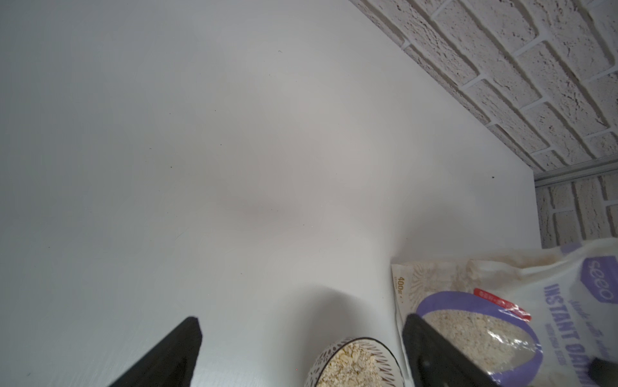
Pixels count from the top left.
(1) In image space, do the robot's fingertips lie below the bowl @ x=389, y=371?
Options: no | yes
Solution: no
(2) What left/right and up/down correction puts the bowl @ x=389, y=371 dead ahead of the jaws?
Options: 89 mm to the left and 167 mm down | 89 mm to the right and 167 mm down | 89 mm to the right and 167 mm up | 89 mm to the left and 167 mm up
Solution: 89 mm to the right and 167 mm down
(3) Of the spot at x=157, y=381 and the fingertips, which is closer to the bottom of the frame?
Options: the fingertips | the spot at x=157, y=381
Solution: the spot at x=157, y=381
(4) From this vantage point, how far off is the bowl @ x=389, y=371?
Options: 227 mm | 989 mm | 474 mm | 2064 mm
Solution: 227 mm
